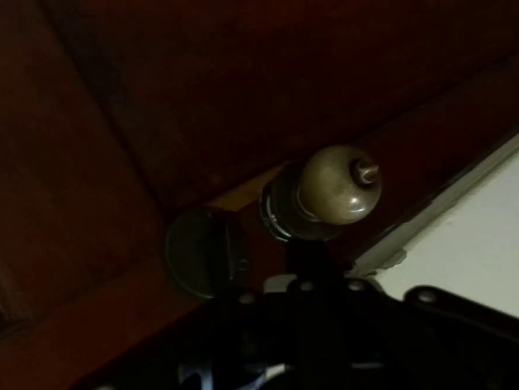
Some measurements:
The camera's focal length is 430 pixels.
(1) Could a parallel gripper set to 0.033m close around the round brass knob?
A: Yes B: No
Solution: B: No
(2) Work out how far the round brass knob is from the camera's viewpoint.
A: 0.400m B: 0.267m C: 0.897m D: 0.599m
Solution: B: 0.267m
